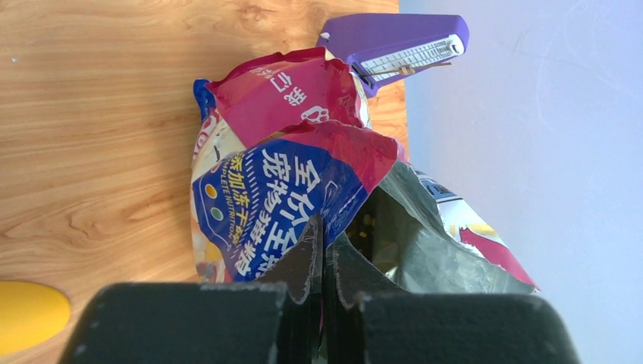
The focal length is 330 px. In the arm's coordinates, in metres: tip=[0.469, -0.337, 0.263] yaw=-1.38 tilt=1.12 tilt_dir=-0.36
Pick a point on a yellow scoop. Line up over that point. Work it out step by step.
Yellow scoop: at (34, 306)
Spot straight below the gripper: (136, 197)
Gap right in the image ≈ -0.074 m
Gap up in the image ≈ -0.083 m
Image right, in the arm's axes = (cos(yaw), sin(yaw)) = (cos(-1.38), sin(-1.38)) = (0.190, -0.982)
Image up, in the arm's axes = (-sin(yaw), cos(yaw)) = (0.982, 0.190)
Move = gap right × image right + gap up × image up = -0.074 × (0.190, -0.982) + (-0.083) × (0.982, 0.190) = (-0.096, 0.057) m
New position = tip + move = (0.469, -0.337) + (-0.096, 0.057) = (0.373, -0.280) m
Distance to move = √((-0.096)² + 0.057²) = 0.112 m
Already lined up (within 0.02 m)? 0.112 ≥ 0.02, so no
